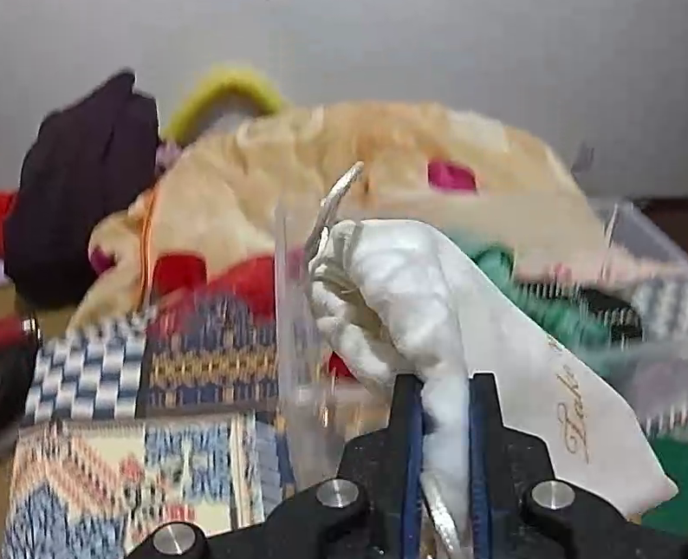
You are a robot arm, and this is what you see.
which farther the spot at (65, 19) vs the spot at (422, 213) ... the spot at (65, 19)
the spot at (431, 83) z distance from camera ... 1615 mm
farthest of the spot at (609, 432) and the spot at (155, 136) ... the spot at (155, 136)
farther from lens, the spot at (218, 370) or the spot at (509, 509) ... the spot at (218, 370)
distance the spot at (509, 509) to the spot at (155, 136) ... 961 mm
